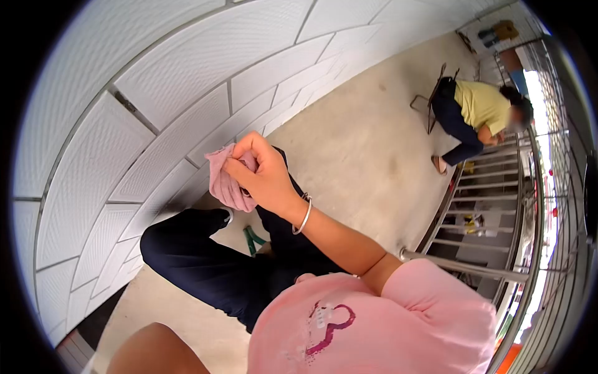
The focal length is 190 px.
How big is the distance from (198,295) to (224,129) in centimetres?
41.3

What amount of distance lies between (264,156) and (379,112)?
1.126 metres

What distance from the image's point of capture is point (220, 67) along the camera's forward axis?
20.0cm

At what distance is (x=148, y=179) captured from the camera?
0.272m

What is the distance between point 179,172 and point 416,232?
139.4 centimetres

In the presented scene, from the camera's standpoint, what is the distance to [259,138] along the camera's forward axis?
22.9 centimetres

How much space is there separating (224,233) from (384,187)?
0.911 meters

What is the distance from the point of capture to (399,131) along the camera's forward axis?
3.811 ft

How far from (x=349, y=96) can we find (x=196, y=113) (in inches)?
39.82

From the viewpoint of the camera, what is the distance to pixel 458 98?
2.635 feet

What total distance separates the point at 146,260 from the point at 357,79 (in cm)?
137.8

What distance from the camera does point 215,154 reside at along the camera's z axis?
21.6 centimetres

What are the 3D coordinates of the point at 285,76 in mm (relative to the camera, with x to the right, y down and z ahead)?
(-54, -304, 409)

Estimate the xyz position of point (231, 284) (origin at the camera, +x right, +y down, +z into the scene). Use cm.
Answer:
(-18.4, 20.8, 40.9)

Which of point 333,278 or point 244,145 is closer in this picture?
point 244,145

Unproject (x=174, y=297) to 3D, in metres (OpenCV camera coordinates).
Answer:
(-0.627, 0.470, 0.660)

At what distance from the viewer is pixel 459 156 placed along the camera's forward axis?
42.24 inches

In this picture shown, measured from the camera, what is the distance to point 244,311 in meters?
0.425

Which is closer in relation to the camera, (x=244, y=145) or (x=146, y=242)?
(x=244, y=145)

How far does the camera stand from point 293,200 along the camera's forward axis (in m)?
0.262
